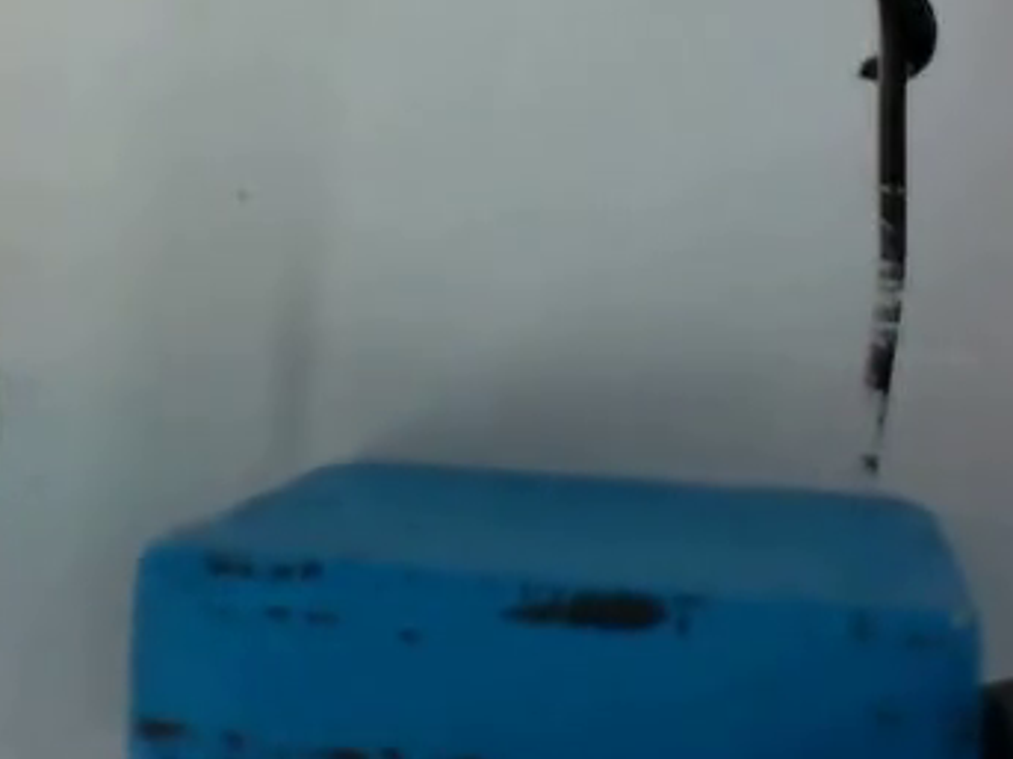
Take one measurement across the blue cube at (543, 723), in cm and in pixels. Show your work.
True span ≈ 5.0 cm
Opposite edges: (134, 723), (979, 723)
Apparent span = 979 - 134 = 845 px
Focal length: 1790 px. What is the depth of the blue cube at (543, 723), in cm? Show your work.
Depth = focal length · true span / apparent span = 1790 · 5.0 / 845 = 10.6 cm
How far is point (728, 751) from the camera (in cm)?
10.2
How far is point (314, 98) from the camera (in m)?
0.162
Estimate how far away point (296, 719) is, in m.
0.108
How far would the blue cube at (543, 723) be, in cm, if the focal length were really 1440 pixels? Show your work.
Depth = focal length · true span / apparent span = 1440 · 5.0 / 845 = 8.5 cm
